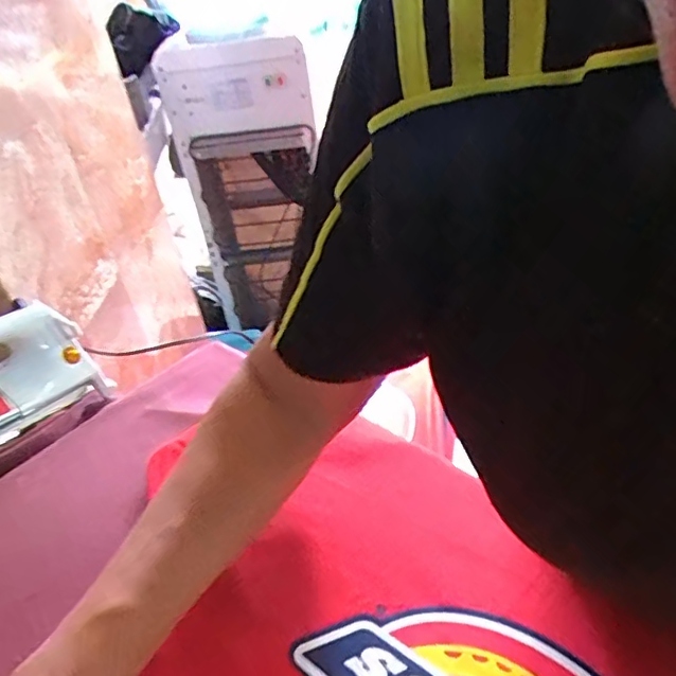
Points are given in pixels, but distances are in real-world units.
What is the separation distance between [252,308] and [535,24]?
1454 millimetres

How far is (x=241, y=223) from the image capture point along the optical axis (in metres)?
1.379

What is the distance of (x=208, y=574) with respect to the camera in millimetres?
321

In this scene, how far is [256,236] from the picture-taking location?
140.5cm

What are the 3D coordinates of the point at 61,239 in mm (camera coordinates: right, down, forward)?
(-314, -112, 671)

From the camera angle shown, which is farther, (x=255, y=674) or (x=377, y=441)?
(x=377, y=441)

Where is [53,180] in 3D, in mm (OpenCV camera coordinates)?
(-318, -176, 658)

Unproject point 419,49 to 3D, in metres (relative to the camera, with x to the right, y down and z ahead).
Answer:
(0.025, -0.089, 0.182)

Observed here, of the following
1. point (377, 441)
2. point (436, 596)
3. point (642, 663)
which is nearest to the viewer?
point (642, 663)

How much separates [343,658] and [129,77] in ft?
3.437

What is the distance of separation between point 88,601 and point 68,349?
0.857 feet

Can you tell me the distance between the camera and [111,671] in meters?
0.269

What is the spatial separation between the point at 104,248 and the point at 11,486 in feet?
1.288

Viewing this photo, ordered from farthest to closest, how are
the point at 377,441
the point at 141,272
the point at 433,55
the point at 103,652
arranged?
the point at 141,272
the point at 377,441
the point at 103,652
the point at 433,55

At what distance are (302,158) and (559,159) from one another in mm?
1121

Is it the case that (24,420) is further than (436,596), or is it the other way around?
(24,420)

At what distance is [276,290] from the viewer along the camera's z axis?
1565 mm

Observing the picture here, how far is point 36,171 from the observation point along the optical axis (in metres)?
0.625

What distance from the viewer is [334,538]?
38.7 cm

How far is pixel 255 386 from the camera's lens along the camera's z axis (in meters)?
0.375

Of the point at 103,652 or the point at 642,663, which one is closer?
the point at 103,652

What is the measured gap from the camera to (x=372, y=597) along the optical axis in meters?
0.352

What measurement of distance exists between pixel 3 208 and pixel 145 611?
43.3 cm
